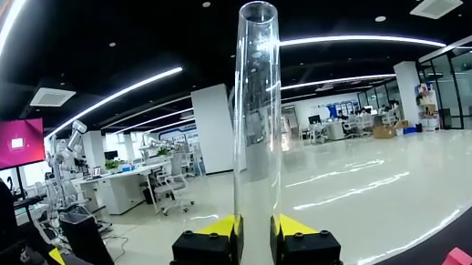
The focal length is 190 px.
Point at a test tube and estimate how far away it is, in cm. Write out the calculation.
Position in the image: (257, 112)
Endpoints: (234, 174), (279, 174)
Size in the image = 279 - 234 = 45 px
Physical size ~ 2.1 cm
Distance from the camera = focal length * physical size / size in the image = 190 * 2.1 / 45 = 8.9 cm
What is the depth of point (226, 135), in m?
4.988
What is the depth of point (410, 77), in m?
4.464
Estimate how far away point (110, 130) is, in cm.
510.8
